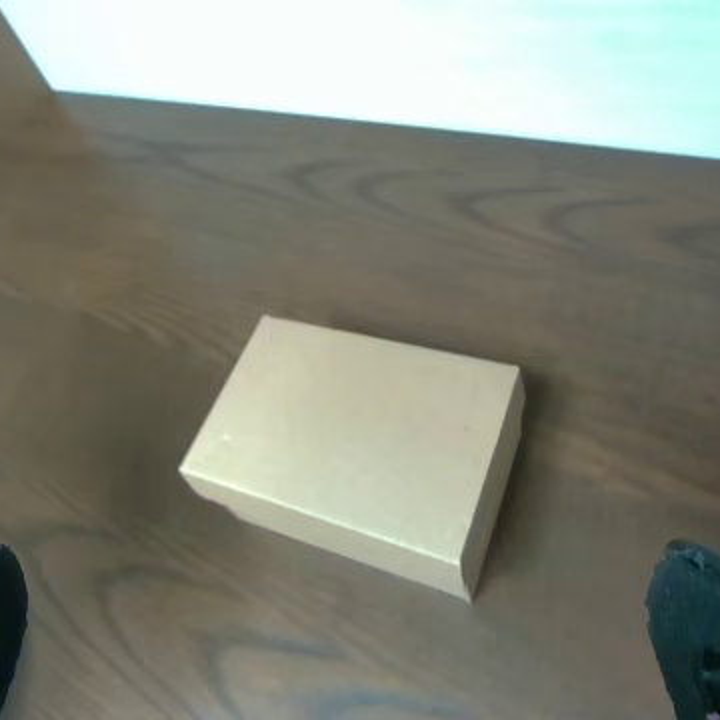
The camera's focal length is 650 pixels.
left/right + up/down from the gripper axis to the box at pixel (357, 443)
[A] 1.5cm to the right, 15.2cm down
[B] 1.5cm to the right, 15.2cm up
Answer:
A
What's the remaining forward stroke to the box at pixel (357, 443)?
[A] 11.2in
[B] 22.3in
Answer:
A
